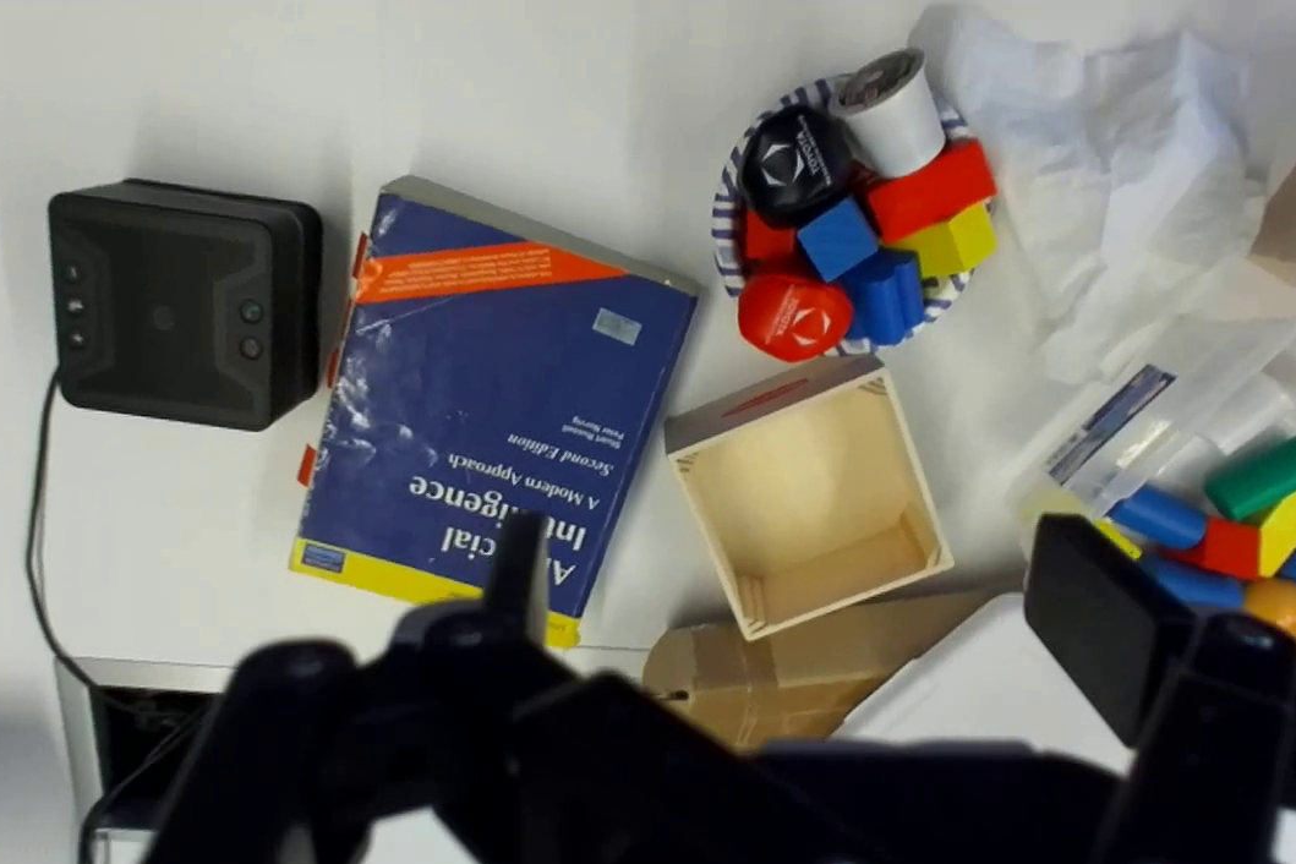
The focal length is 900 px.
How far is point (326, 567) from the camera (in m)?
0.550
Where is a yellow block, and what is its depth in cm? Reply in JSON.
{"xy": [956, 242], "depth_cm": 46.9}
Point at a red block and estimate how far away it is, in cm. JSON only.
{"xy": [912, 200], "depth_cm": 46.7}
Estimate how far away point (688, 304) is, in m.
0.507
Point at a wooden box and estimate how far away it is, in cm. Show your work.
Location: (792, 454)
Endpoints: (765, 381), (848, 603)
Span in the image = √((848 - 765)² + (603 - 381)²) = 237 px
Physical span ≈ 14.6 cm
Distance = focal length · physical span / span in the image = 900 · 14.6 / 237 = 55.4 cm
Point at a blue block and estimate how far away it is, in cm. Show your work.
Location: (836, 240)
Endpoints: (809, 259), (865, 221)
Span in the image = √((865 - 809)² + (259 - 221)²) = 68 px
Physical span ≈ 3.3 cm
Distance = focal length · physical span / span in the image = 900 · 3.3 / 68 = 43.7 cm
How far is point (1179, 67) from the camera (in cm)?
47.3
